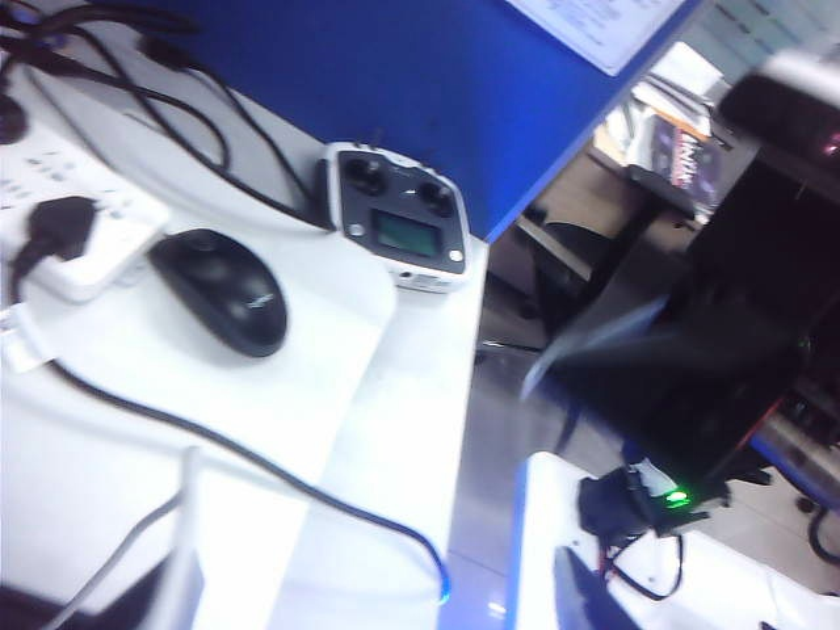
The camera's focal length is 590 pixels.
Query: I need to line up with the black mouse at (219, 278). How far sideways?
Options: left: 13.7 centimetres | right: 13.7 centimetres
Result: left: 13.7 centimetres
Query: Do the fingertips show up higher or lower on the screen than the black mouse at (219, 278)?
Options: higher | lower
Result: lower
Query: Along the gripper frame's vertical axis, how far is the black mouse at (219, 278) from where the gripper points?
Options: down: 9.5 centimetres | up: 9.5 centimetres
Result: down: 9.5 centimetres
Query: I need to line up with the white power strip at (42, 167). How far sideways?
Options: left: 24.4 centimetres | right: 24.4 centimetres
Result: left: 24.4 centimetres
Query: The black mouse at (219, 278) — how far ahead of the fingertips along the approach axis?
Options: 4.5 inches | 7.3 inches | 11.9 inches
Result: 11.9 inches
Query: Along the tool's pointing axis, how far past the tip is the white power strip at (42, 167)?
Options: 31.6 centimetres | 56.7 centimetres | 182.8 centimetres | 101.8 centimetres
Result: 31.6 centimetres
